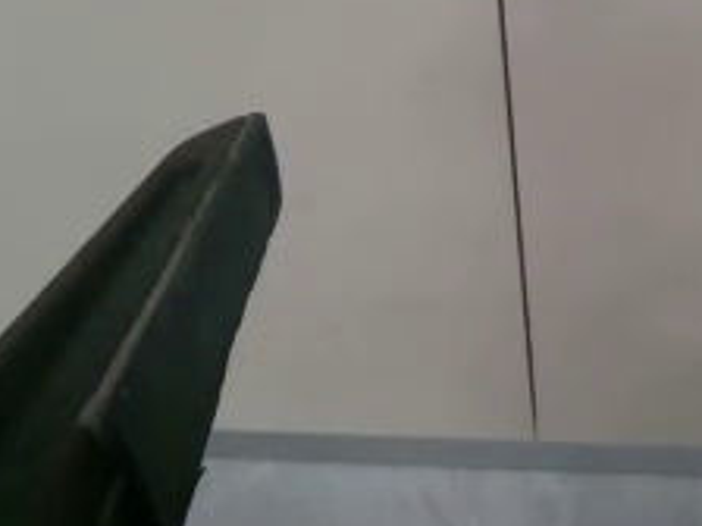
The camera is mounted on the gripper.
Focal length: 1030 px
**Question:** Along the viewing direction, how far away is the point at (x=565, y=305)? Roughly is fine. Use a full sentence.
**Answer:** The range from the camera to the point at (x=565, y=305) is 674 mm.

**Question:** how far away is the point at (x=684, y=252) from the camera in this shot
Roughly is fine. Use a full sentence.
**Answer:** The point at (x=684, y=252) appears at a camera distance of 615 mm.

**Question:** What's the range from the camera to the point at (x=405, y=383)? Roughly is fine. Use a full sentence.
**Answer:** The distance from the camera to the point at (x=405, y=383) is 774 mm.

**Question:** Tell me the distance between the camera and the point at (x=314, y=295). Roughly is fine. Use a full sentence.
**Answer:** The range from the camera to the point at (x=314, y=295) is 726 mm.

